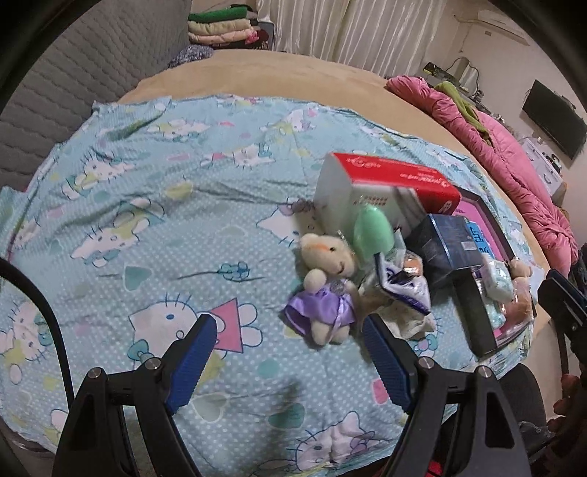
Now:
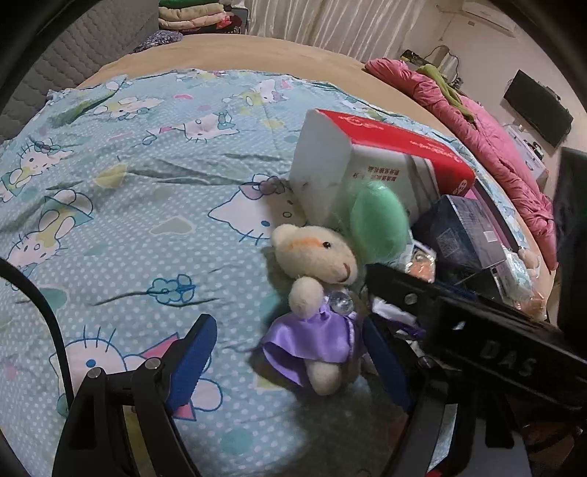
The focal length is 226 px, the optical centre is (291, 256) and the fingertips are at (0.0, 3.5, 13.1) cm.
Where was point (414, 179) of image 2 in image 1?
[401, 204]
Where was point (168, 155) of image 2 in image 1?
[223, 178]
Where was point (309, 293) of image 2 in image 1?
[315, 278]
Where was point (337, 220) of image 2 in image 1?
[343, 233]
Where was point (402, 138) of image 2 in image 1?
[394, 173]
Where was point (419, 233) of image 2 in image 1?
[411, 242]
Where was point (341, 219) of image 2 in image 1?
[347, 232]
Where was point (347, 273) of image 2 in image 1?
[342, 268]
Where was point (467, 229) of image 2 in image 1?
[444, 239]
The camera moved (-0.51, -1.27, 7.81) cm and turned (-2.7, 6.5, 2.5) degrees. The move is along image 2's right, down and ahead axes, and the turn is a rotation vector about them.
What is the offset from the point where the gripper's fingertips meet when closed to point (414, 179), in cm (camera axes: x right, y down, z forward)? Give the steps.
Match in image 1: (401, 204)
Lens distortion: too large to triangulate
Estimated depth ≈ 14.7 cm
Right of the camera ≈ 9.4 cm
Down from the camera ≈ -5.9 cm
From the fingertips = (right, down, depth) − fingertips = (9.4, -5.9, 14.7) − (0.0, 3.5, 13.1) = (9.4, -9.4, 1.6) cm
Between the fingers? no
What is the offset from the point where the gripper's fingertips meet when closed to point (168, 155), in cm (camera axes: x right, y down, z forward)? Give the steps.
Match in image 1: (223, 178)
Lens distortion: too large to triangulate
Estimated depth ≈ 17.5 cm
Right of the camera ≈ -11.7 cm
Down from the camera ≈ -9.7 cm
From the fingertips = (right, down, depth) − fingertips = (-11.7, -9.7, 17.5) − (0.0, 3.5, 13.1) = (-11.7, -13.2, 4.4) cm
Between the fingers? no
